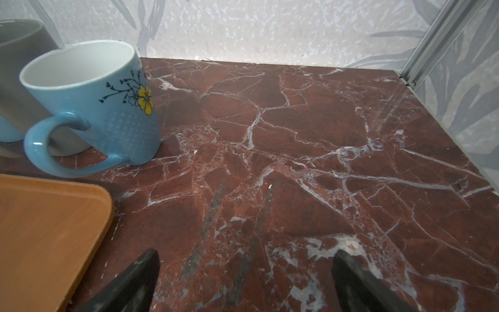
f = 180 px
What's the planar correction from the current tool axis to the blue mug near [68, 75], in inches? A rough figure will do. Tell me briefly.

You'd move 6 in to the left and 3 in up.

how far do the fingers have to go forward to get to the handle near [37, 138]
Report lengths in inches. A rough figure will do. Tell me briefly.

2 in forward.

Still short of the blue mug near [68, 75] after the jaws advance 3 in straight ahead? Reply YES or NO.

YES

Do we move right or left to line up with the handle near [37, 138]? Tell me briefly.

Easy: left.

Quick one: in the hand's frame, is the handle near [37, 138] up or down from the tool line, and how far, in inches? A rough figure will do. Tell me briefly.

It's 2 in up.

